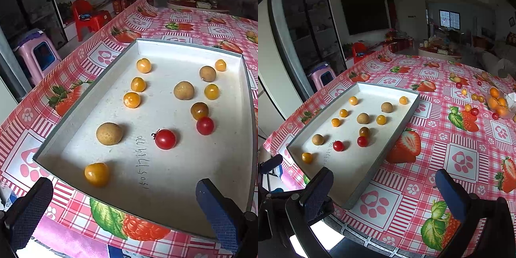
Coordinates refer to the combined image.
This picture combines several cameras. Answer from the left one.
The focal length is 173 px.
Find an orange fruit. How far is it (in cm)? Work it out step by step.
Position in the image: (96, 174)
Edges: (85, 178), (110, 172)
Size in pixels = √((110 − 85)² + (178 − 172)²) = 26 px
Actual size ≈ 2.4 cm
Depth = focal length × actual size / size in pixels = 173 × 2.4 / 26 = 16.0 cm
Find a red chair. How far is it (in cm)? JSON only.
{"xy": [82, 7], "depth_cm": 169.7}
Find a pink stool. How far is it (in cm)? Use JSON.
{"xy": [38, 50], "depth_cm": 117.2}
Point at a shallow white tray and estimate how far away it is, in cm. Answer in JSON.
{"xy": [218, 52], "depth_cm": 25.3}
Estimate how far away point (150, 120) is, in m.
0.21
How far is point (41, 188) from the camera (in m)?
0.09
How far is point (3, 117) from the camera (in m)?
1.05
